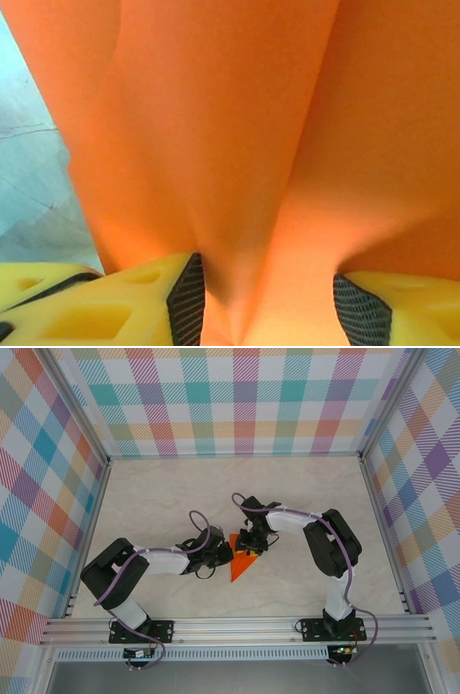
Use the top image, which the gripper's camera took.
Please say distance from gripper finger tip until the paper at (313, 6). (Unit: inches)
2.3 inches
